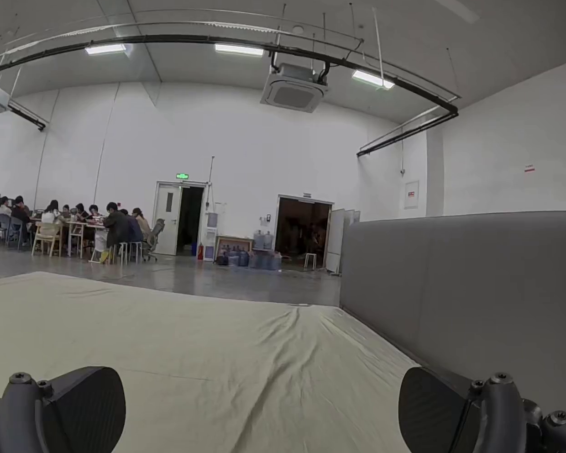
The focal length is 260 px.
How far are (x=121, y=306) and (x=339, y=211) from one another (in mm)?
6763

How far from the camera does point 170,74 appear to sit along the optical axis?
6368mm

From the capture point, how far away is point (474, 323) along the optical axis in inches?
21.88

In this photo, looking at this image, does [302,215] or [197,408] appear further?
[302,215]

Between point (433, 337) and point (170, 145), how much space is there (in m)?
7.613

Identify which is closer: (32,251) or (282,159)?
(32,251)

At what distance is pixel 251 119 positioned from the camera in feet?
23.982

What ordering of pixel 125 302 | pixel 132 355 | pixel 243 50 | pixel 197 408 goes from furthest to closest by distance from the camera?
pixel 243 50
pixel 125 302
pixel 132 355
pixel 197 408

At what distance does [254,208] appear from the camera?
287.56 inches

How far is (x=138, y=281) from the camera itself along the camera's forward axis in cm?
348.9

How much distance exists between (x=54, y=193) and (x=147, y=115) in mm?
3829

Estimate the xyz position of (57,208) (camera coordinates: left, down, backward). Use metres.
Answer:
(4.608, -0.464, -3.971)

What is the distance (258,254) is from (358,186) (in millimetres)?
3910

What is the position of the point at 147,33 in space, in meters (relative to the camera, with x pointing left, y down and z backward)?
(2.977, -4.562, -4.384)

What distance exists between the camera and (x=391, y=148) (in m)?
8.342

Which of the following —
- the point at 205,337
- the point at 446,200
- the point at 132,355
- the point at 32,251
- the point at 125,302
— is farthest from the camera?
the point at 446,200

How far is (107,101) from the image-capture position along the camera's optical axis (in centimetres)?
629.0

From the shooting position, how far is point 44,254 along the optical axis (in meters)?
3.946

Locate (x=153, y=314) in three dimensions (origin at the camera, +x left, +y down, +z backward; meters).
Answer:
(0.537, 0.363, -0.946)

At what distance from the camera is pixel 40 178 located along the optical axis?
18.710 feet

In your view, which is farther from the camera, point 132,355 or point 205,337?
point 205,337

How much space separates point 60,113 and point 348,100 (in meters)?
9.424

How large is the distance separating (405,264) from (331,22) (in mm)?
5494
